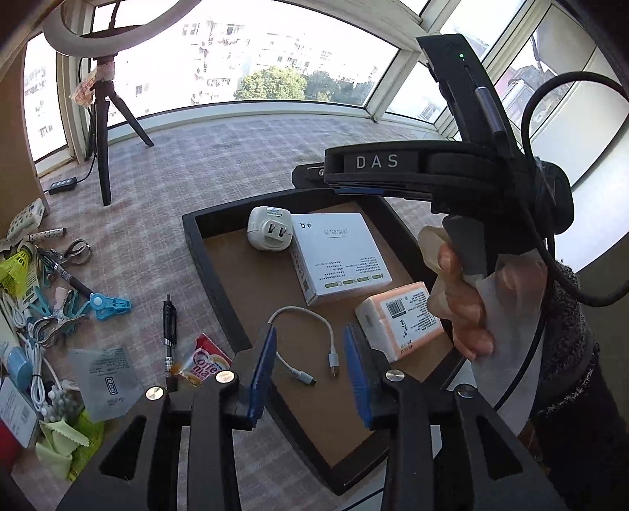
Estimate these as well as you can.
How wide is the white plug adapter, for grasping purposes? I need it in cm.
5.8 centimeters.

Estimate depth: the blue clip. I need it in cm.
19.3 centimeters.

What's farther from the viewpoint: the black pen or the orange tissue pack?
The orange tissue pack.

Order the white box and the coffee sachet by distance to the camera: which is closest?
The coffee sachet.

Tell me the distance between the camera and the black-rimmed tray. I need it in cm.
24.0 centimeters.

